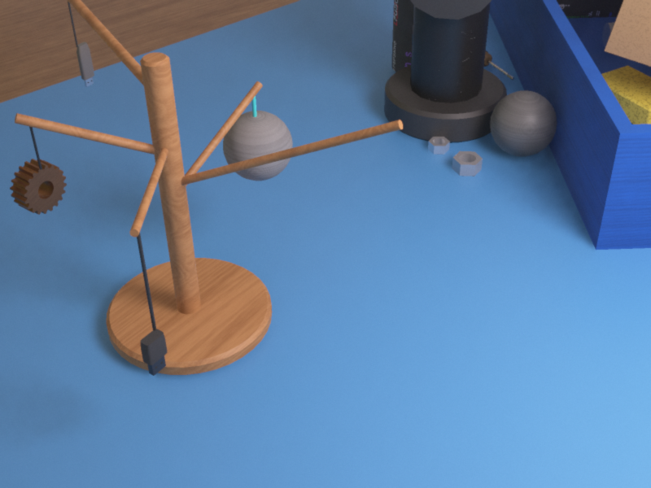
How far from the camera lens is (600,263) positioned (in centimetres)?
79.7

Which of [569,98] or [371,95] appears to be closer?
[569,98]

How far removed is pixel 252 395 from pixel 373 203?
0.27m

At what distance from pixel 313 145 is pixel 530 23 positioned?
51.2 cm

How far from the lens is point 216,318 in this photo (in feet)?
2.38

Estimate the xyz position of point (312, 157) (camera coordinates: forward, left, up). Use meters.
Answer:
(0.945, 0.013, 0.090)

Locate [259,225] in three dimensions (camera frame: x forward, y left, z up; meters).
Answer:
(0.850, 0.061, 0.017)

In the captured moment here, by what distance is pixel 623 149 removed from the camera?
750 mm

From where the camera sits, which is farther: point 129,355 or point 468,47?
point 468,47

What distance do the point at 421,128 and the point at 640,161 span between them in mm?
263

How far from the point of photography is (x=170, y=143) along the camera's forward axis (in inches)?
25.03

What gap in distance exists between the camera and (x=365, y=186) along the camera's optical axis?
2.952ft

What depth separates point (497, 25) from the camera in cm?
118.6

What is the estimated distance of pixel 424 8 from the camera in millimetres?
887

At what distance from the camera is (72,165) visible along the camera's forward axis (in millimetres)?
939

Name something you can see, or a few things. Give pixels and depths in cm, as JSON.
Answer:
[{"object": "nut", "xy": [439, 145], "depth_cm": 94.1}, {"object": "ball", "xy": [523, 123], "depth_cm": 89.5}, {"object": "USB stick", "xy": [154, 350], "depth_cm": 59.4}]

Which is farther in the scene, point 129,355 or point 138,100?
point 138,100

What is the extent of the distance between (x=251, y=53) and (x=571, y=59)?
435 mm
